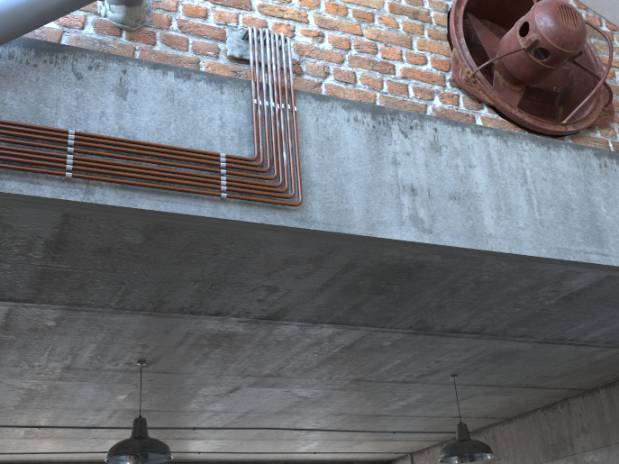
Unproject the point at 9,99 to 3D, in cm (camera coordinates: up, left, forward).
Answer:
(48, 108, 286)

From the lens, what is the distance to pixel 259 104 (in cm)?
328

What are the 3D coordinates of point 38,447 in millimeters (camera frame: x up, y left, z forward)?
(-2462, 3104, 9224)

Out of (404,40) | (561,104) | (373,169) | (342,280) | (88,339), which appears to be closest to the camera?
(373,169)

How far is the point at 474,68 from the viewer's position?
13.3 feet

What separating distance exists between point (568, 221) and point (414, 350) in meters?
3.07

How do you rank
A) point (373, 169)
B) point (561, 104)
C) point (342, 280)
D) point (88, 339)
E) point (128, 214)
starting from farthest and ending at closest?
point (88, 339)
point (561, 104)
point (342, 280)
point (373, 169)
point (128, 214)

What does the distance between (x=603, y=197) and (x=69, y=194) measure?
2.58 metres

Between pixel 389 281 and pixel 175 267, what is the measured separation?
1.02 metres

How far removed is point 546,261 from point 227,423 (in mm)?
5773

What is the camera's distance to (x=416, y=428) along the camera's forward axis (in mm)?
9856

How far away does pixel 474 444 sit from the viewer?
7075 mm

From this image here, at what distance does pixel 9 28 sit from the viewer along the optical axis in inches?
108

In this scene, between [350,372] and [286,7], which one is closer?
[286,7]

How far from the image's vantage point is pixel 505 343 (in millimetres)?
6668

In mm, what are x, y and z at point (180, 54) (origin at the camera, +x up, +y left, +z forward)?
(760, 551, 3393)

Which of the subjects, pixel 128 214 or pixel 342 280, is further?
pixel 342 280

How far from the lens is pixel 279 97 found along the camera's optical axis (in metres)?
3.35

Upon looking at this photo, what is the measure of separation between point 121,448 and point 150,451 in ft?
0.72

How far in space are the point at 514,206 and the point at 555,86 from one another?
3.97ft

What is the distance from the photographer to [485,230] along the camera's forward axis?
355cm

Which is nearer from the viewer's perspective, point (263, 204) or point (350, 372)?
point (263, 204)

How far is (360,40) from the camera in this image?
388 centimetres
